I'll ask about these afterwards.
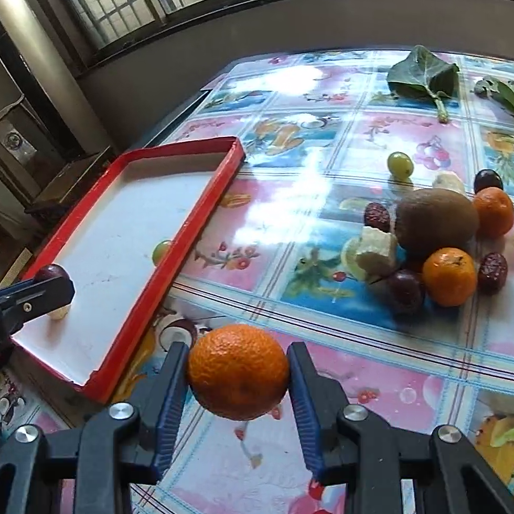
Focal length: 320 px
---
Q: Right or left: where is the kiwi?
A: right
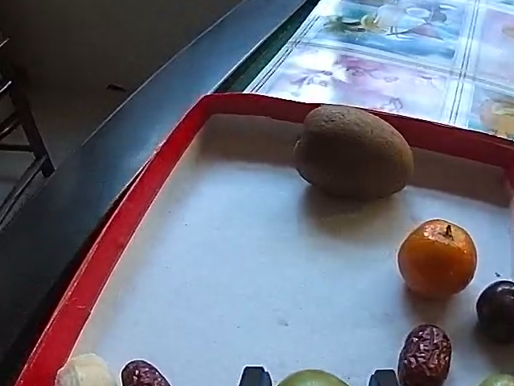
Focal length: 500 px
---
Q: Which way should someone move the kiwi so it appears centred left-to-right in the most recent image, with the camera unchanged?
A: left
